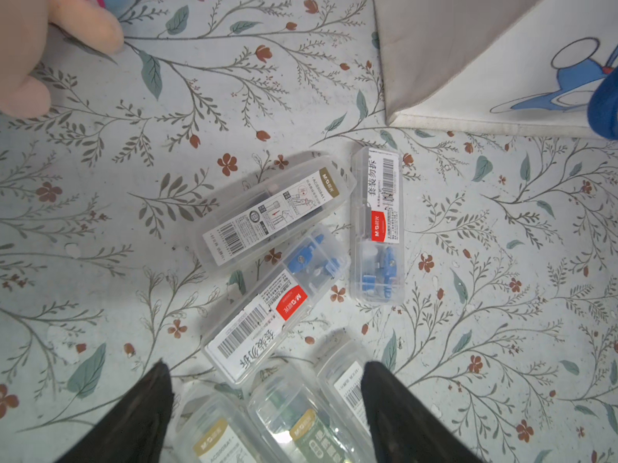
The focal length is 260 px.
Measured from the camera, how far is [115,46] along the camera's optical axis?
0.171 meters

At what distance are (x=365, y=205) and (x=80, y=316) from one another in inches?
8.79

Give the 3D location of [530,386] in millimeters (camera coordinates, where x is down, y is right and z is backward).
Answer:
(136, 205, -276)

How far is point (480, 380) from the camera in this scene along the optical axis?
259mm

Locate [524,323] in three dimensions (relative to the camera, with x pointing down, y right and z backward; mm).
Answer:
(84, 206, -285)

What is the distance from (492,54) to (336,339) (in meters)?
0.221

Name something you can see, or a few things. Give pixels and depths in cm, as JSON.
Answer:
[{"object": "beige-labelled case", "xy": [274, 208], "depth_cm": 20.7}]

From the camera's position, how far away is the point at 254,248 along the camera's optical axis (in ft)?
0.664

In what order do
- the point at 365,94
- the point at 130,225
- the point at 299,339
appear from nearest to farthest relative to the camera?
the point at 130,225, the point at 299,339, the point at 365,94

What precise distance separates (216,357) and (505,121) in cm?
32.8

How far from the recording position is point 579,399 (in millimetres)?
294

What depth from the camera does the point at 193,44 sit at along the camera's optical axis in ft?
0.674

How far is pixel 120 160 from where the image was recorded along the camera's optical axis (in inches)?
6.91

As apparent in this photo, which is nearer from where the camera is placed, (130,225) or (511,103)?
(130,225)

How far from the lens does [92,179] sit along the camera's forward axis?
168mm

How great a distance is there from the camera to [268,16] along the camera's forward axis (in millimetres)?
232

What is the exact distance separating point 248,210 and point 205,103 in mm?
91

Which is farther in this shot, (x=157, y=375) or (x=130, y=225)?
(x=130, y=225)
